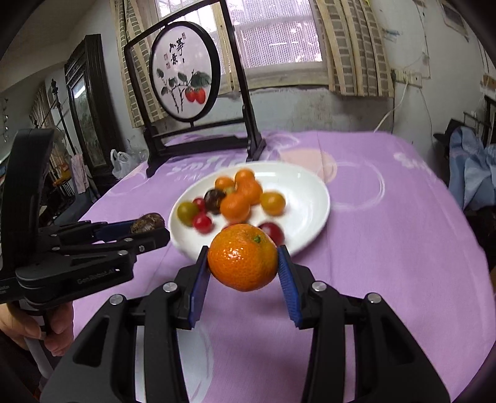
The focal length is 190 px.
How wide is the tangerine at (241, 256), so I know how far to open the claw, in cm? 4.2 centimetres
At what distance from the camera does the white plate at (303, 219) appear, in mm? 274 millimetres
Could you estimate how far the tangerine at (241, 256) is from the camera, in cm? 9.8 centimetres
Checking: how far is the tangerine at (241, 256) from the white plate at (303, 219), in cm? 19.7 centimetres
